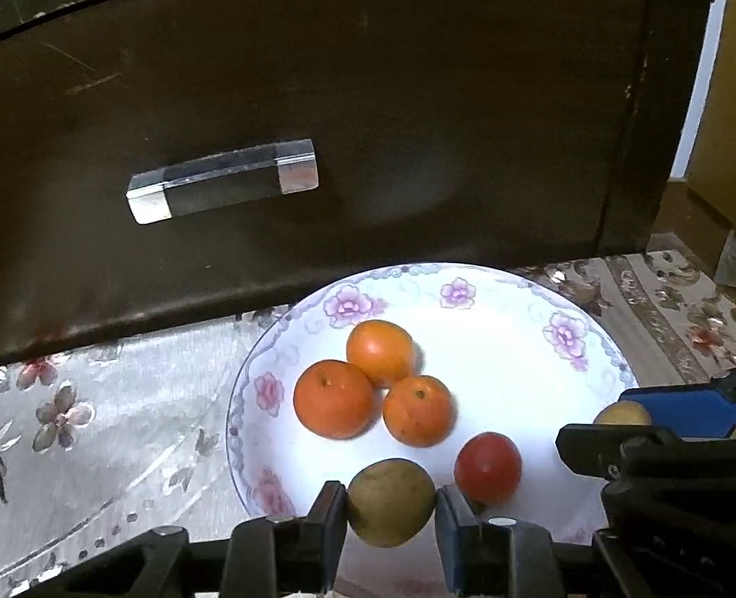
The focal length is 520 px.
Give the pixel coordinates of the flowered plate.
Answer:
(567, 338)

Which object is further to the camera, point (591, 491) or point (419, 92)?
point (419, 92)

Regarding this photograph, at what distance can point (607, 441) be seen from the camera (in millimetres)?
142

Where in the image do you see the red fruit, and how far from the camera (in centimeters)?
(487, 467), 18.5 centimeters

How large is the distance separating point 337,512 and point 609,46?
257 mm

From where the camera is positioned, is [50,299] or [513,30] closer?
[513,30]

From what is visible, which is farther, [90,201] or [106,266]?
[106,266]

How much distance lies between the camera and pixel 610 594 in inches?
2.78

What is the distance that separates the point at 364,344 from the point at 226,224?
0.10 m

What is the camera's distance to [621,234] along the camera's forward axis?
0.31 metres

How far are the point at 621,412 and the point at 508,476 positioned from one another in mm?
52

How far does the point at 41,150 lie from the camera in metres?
0.20

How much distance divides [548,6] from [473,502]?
231 millimetres

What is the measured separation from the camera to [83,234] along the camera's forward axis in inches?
9.38

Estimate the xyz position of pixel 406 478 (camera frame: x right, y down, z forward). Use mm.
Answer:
(11, 50, 136)

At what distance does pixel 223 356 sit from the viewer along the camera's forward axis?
0.879 ft

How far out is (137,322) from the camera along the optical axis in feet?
0.92

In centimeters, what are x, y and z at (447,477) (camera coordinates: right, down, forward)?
(3.4, 7.5, 20.7)

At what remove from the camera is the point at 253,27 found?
19.7cm
